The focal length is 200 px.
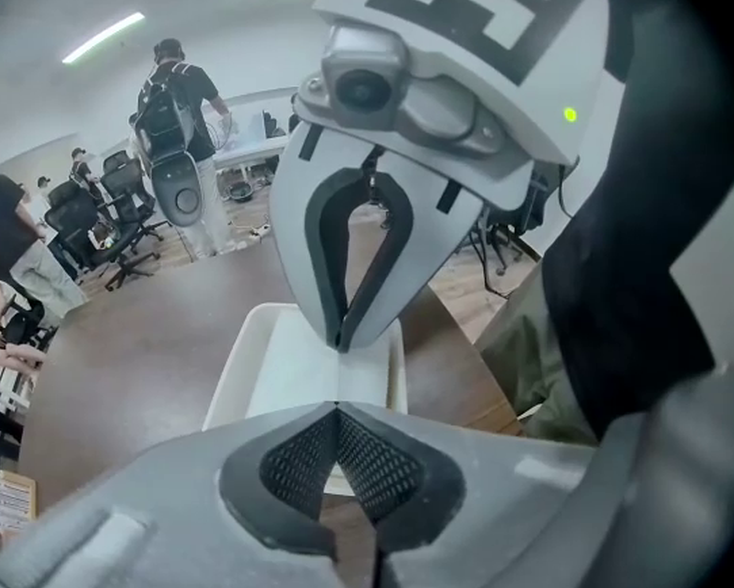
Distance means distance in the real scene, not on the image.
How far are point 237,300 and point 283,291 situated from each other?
6.8 cm

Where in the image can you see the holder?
(255, 367)

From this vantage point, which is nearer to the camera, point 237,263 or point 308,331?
point 308,331

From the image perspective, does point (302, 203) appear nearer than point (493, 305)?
Yes

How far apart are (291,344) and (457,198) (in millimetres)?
139

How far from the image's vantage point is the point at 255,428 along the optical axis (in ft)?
0.18

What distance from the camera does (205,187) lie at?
104.1cm

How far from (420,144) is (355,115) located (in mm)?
35

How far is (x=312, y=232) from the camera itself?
0.10 metres

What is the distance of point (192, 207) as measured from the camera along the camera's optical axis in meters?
0.93

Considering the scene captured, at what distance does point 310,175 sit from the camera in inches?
3.87

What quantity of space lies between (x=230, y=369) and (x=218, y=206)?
5.362 feet

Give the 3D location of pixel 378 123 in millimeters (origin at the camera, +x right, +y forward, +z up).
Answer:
(8, 85, 83)

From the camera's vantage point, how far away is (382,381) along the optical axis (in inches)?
4.81

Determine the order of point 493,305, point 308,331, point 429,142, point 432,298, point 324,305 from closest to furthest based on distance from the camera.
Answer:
point 429,142 < point 324,305 < point 308,331 < point 432,298 < point 493,305

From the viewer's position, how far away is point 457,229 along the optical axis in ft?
0.33

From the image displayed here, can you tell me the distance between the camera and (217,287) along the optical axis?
26.6 centimetres

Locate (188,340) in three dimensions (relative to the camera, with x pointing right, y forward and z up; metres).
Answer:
(-0.227, 0.200, -0.059)
